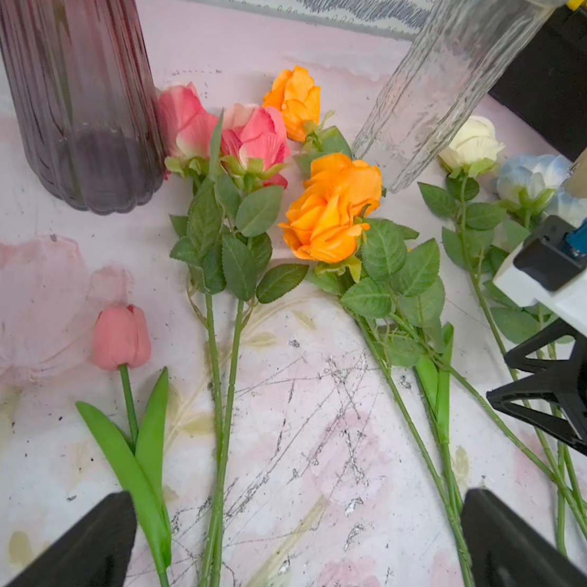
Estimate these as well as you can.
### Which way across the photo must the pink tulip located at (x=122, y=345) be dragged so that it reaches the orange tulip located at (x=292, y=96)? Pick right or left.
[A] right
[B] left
A

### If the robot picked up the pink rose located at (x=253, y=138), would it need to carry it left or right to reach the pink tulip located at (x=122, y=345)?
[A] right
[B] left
B

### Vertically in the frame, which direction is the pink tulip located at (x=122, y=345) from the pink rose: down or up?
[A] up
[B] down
B

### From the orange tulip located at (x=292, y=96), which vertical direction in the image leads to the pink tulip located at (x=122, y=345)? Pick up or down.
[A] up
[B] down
B

